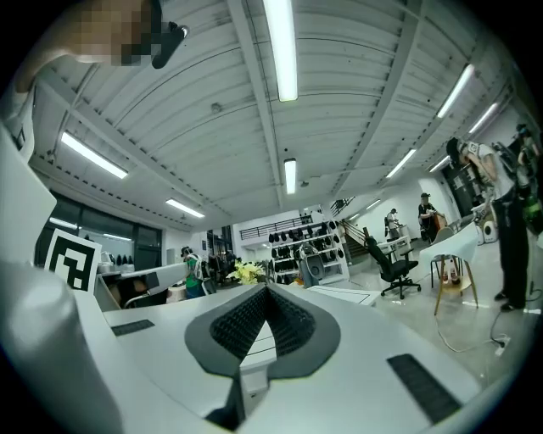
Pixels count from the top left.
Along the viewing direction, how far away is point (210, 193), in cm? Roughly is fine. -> 292cm
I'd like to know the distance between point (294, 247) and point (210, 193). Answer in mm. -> 2564mm
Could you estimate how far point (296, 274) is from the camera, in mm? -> 3340mm
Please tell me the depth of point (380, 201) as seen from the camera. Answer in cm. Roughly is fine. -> 400cm
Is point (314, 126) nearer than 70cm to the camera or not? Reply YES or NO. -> NO
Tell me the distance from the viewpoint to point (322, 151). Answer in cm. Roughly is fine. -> 225cm
